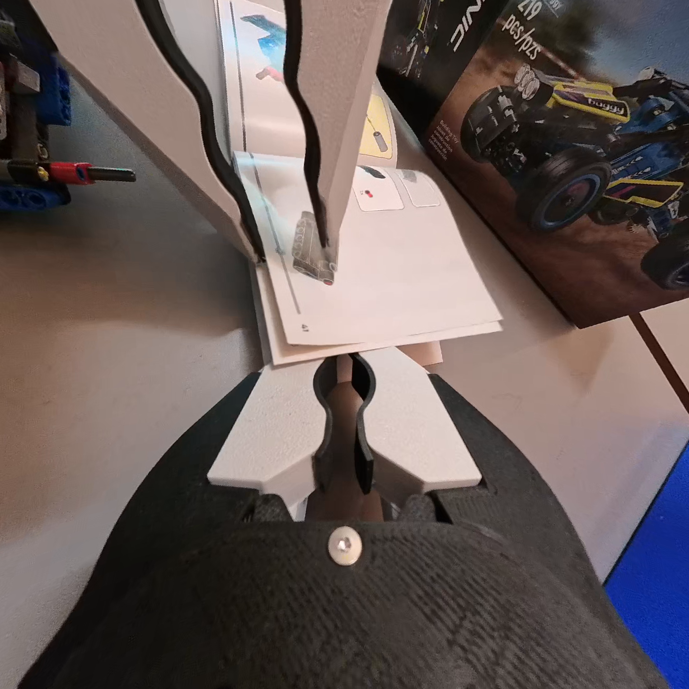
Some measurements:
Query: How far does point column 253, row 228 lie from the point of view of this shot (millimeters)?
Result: 98 mm
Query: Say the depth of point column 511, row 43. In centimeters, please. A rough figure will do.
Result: 16 cm
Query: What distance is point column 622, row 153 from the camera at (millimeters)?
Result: 152 mm
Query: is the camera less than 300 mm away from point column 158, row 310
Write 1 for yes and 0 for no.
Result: 1
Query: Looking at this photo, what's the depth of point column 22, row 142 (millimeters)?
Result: 111 mm
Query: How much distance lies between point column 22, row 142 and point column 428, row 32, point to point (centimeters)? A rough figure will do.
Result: 22 cm
